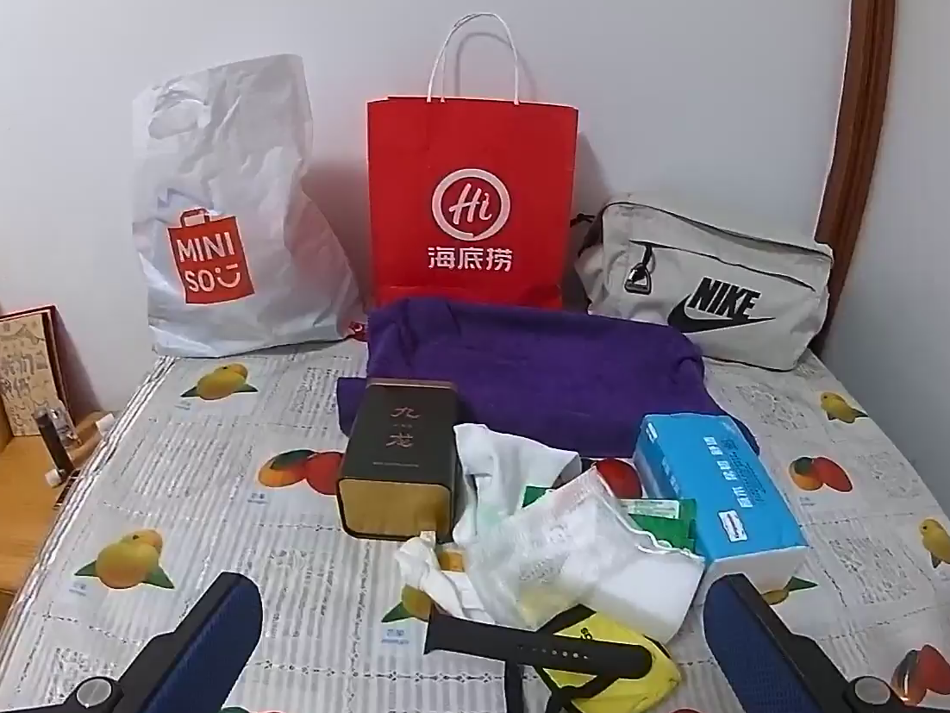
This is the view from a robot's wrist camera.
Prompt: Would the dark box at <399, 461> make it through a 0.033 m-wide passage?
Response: No

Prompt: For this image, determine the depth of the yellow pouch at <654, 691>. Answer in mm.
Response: Roughly 259 mm

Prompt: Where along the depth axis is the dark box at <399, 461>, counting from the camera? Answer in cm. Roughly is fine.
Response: Roughly 36 cm

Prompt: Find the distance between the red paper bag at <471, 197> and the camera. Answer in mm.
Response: Roughly 541 mm

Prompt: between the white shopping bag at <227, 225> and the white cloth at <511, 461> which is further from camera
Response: The white shopping bag

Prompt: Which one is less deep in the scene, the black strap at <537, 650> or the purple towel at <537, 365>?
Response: The black strap

